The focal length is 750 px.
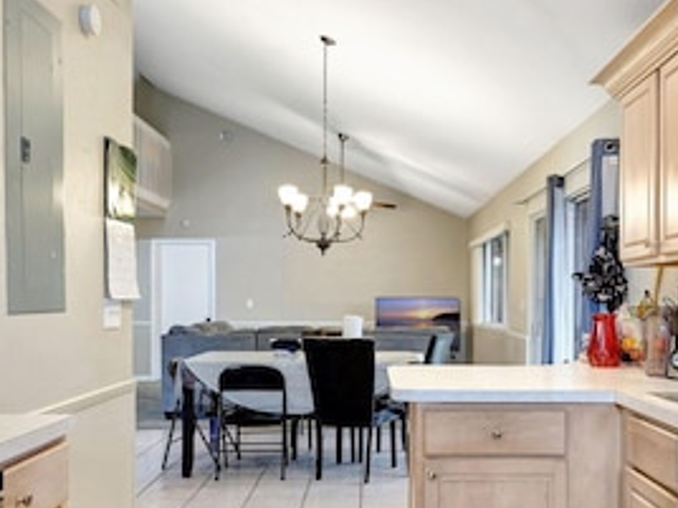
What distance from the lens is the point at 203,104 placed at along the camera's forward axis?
10.5m

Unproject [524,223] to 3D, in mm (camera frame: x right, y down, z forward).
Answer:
(1650, -255, 6532)

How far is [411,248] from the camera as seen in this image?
34.7 feet

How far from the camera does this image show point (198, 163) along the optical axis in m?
10.7

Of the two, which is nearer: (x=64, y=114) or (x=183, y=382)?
(x=64, y=114)

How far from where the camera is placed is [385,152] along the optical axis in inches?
337

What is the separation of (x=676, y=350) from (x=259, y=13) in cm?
407

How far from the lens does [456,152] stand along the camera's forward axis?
6833mm

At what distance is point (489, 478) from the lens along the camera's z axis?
7.41 ft

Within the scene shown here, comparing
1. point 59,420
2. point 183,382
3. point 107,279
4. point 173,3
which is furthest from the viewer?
point 173,3

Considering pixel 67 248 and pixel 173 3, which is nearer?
pixel 67 248

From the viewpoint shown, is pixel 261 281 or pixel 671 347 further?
pixel 261 281

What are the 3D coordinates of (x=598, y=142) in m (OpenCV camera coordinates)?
(1.24, -0.52, 3.53)

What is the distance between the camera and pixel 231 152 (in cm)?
1067

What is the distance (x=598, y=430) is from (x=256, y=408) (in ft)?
9.72

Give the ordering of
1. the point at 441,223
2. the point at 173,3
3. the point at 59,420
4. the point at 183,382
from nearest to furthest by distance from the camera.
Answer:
1. the point at 59,420
2. the point at 183,382
3. the point at 173,3
4. the point at 441,223

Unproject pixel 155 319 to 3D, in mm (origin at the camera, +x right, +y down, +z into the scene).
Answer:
(-2462, 929, 10454)

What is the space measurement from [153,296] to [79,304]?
26.7 ft

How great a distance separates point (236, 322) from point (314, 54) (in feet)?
17.5

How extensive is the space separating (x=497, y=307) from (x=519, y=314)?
1.72 m

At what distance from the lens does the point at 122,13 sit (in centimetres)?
310

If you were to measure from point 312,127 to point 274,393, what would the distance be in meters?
4.81

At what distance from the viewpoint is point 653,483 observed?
1969 mm
